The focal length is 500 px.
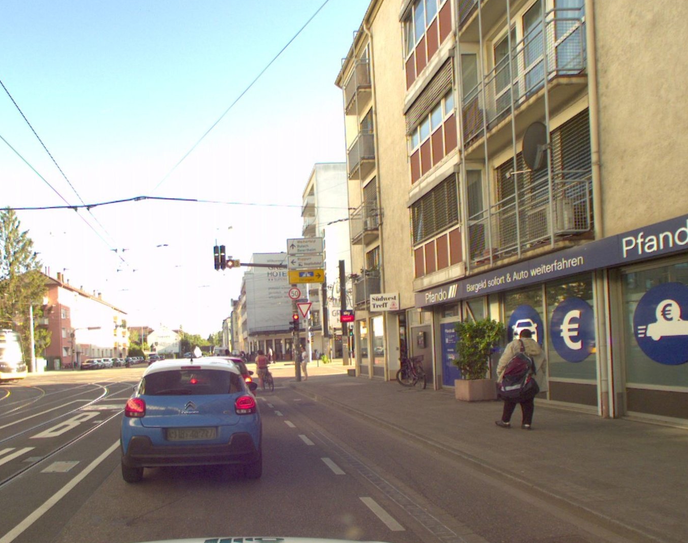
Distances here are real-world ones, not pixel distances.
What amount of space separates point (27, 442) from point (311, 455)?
5257mm

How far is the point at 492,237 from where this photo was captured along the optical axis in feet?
41.8

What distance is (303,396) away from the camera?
16.4m

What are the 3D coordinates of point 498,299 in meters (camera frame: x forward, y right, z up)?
(12.50, 3.37, -0.73)

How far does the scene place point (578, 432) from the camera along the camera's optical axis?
25.7 feet

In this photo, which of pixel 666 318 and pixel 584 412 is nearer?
pixel 666 318

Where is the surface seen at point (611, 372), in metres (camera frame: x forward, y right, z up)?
(9.15, 4.24, -1.72)

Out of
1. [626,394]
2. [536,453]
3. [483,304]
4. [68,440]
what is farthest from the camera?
[483,304]

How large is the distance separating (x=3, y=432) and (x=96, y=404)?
5.03 m

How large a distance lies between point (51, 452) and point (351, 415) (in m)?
6.67

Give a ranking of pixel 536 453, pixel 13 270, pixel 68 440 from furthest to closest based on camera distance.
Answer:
1. pixel 13 270
2. pixel 68 440
3. pixel 536 453

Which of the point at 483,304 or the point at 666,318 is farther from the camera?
the point at 483,304

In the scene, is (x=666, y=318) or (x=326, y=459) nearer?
(x=326, y=459)

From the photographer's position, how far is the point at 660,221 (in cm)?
795

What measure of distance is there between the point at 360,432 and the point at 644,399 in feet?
14.3

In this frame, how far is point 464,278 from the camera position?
13031mm

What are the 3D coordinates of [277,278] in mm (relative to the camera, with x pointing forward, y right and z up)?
(74561, -10419, -1098)

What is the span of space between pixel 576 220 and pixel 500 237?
275cm

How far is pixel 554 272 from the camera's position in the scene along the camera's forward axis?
9.95m

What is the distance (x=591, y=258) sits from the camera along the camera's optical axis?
9097 millimetres

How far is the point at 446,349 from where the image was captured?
1513 centimetres

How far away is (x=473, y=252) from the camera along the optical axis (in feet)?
41.0

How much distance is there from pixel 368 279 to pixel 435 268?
5959 mm
